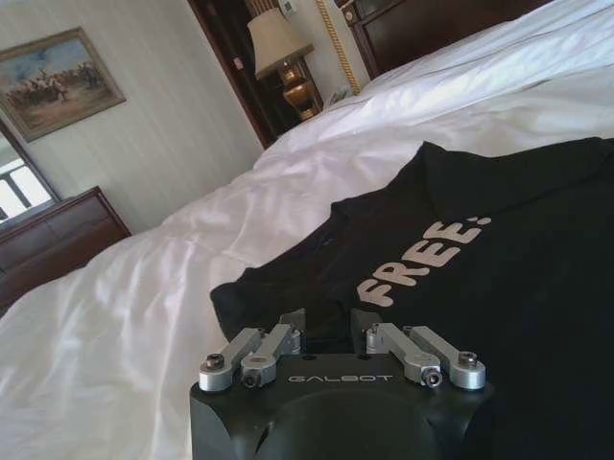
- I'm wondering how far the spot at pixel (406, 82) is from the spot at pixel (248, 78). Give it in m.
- Approx. 2.90 metres
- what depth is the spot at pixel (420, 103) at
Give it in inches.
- Approx. 39 inches
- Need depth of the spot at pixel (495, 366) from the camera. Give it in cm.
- Approx. 24 centimetres
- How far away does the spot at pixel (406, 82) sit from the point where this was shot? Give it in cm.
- Approx. 106 centimetres
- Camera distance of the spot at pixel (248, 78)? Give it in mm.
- Approx. 3615 millimetres
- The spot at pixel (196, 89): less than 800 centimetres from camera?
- Yes
